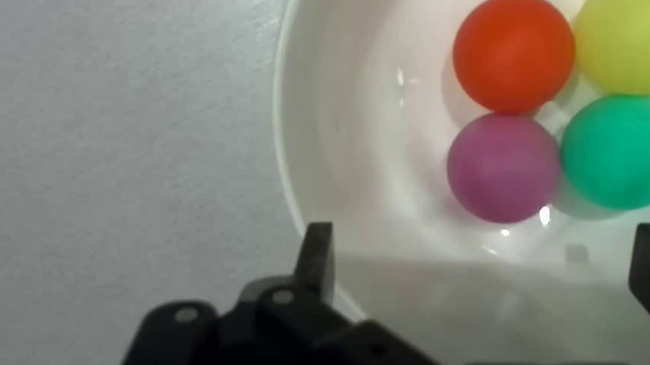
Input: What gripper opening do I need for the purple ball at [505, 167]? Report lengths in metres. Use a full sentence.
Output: In reality, the purple ball at [505, 167] is 0.037 metres wide.
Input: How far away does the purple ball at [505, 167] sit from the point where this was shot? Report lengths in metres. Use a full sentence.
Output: The depth of the purple ball at [505, 167] is 0.180 metres.
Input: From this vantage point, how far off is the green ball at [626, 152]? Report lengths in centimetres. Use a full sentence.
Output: In this image, the depth of the green ball at [626, 152] is roughly 17.7 centimetres.
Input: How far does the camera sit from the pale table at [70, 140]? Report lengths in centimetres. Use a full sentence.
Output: The range from the camera to the pale table at [70, 140] is 25.6 centimetres.
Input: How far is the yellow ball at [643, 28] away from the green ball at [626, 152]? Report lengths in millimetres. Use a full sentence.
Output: A string stretched from the yellow ball at [643, 28] to the green ball at [626, 152] would measure 39 millimetres.
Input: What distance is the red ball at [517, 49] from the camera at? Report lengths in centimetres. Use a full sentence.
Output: The distance from the camera to the red ball at [517, 49] is 17.2 centimetres.
